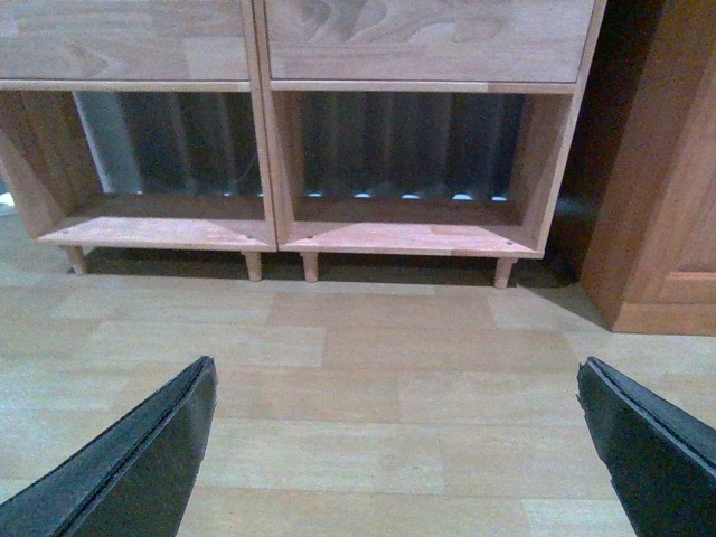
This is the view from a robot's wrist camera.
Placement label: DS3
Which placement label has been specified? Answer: The specified placement label is DS3.
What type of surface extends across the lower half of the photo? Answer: A light wood-look floor
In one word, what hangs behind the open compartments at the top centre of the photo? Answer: Curtain
What depth would a depth sensor at the camera report for the darker wooden cabinet seen at [671, 190]? Roughly is fine. Answer in a sentence. Answer: Measured from the camera, the darker wooden cabinet seen at [671, 190] is 762 mm away.
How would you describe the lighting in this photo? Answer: Dim, with a cool tint
Say which is nearer to the lens: point [234, 246] or point [25, 394]. Answer in a sentence. Answer: Between point [234, 246] and point [25, 394], the one closer to the camera is point [25, 394].
Which has the larger distance to the camera, point [94, 290] or point [429, 377]? Answer in a sentence. Answer: Of the two, point [94, 290] and point [429, 377], the farther is point [94, 290].
